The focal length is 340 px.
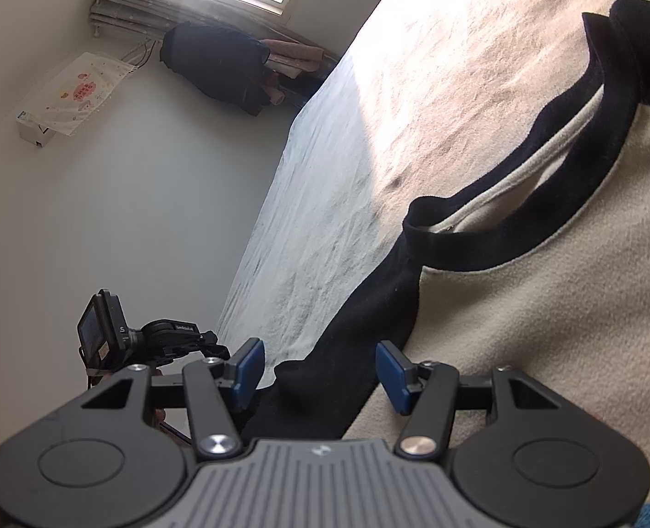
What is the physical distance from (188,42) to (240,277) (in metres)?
1.933

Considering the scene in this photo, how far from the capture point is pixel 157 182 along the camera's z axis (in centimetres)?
187.1

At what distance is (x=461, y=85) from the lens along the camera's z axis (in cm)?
23.4

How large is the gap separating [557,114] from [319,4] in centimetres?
243.7

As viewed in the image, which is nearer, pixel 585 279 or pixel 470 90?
pixel 585 279

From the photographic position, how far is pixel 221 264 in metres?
1.893

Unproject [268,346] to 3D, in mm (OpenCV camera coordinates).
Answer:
(-80, 117, 474)

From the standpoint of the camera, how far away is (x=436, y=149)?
242mm

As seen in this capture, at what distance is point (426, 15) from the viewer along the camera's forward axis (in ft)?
1.302

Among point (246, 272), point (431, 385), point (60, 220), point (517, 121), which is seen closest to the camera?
point (431, 385)

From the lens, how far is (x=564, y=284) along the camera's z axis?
10.0 cm

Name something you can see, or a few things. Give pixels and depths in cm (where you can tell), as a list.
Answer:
- cream sweatshirt [546,327]: 10.1 cm
- grey-sheeted bed [317,244]

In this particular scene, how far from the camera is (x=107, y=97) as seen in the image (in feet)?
5.932

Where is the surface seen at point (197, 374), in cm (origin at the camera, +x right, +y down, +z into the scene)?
(-3.7, 3.2, 9.0)

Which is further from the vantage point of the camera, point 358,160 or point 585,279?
point 358,160

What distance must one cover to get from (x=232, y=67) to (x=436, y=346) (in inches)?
95.62

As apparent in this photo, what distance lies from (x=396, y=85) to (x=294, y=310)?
32.4 cm

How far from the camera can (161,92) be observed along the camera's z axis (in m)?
2.078
